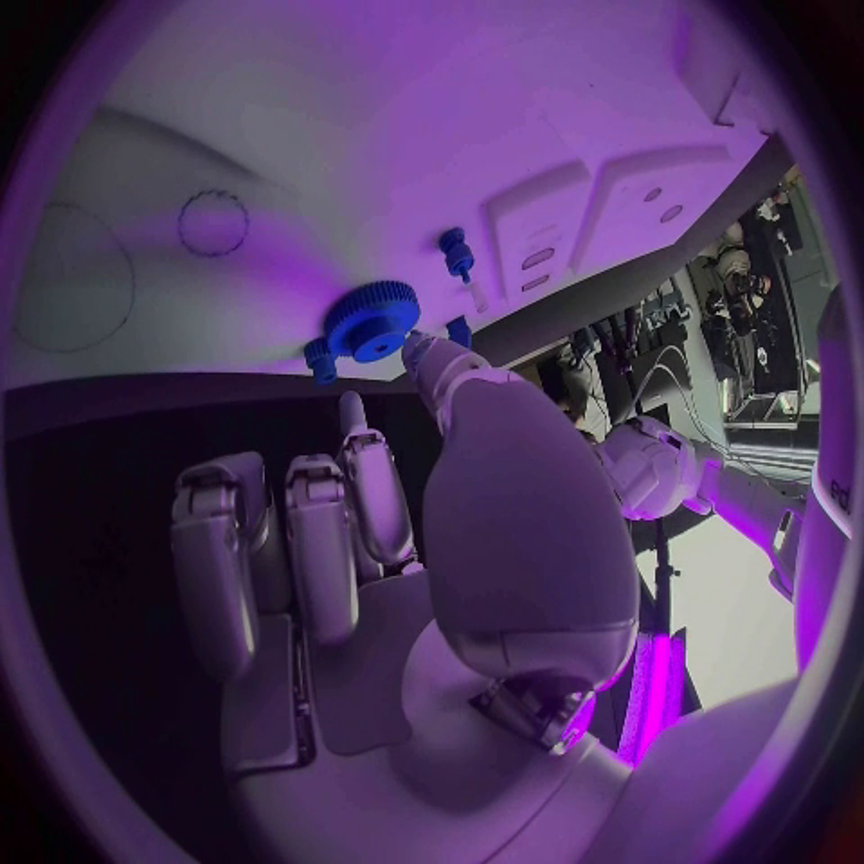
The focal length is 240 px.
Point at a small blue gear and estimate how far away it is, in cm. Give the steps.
Location: (369, 323)
Endpoints: (327, 337), (417, 307)
Apparent size = √((417 − 327)² + (337 − 307)²) = 95 px
True size ≈ 5.6 cm
Depth = focal length × true size ÷ apparent size = 240 × 5.6 ÷ 95 = 14.1 cm
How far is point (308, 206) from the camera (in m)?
0.065
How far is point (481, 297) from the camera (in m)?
0.164
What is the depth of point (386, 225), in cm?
8.9
